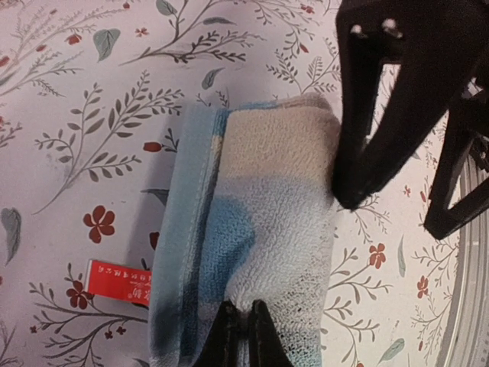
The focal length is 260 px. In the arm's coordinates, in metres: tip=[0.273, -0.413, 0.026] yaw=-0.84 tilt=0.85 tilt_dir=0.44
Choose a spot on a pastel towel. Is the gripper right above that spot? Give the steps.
Pastel towel: pixel (248, 227)
Where the gripper would land: (243, 311)
Gap right in the image: about -0.002 m
Gap up in the image: about 0.032 m
Image right, in the arm's axes = (cos(yaw), sin(yaw)) = (cos(-0.84), sin(-0.84)) = (0.667, -0.745)
Image up, in the arm's axes = (-sin(yaw), cos(yaw)) = (0.745, 0.667)
Move = gap right * image right + gap up * image up = -0.002 * (0.667, -0.745) + 0.032 * (0.745, 0.667) = (0.023, 0.023) m
Target = tip + move = (0.273, -0.413) + (0.023, 0.023) = (0.296, -0.390) m
Length of the move = sqrt(0.023^2 + 0.023^2) = 0.033 m
Lined up (within 0.02 m)? 0.033 >= 0.02, so no
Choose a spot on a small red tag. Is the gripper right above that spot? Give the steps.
Small red tag: pixel (111, 280)
Where the gripper would land: (243, 311)
Gap right in the image: about -0.056 m
Gap up in the image: about 0.008 m
Image right, in the arm's axes = (cos(yaw), sin(yaw)) = (cos(-0.84), sin(-0.84)) = (0.667, -0.745)
Image up, in the arm's axes = (-sin(yaw), cos(yaw)) = (0.745, 0.667)
Move = gap right * image right + gap up * image up = -0.056 * (0.667, -0.745) + 0.008 * (0.745, 0.667) = (-0.031, 0.047) m
Target = tip + move = (0.273, -0.413) + (-0.031, 0.047) = (0.242, -0.366) m
Length of the move = sqrt((-0.031)^2 + 0.047^2) = 0.056 m
Lined up (within 0.02 m)? 0.056 >= 0.02, so no
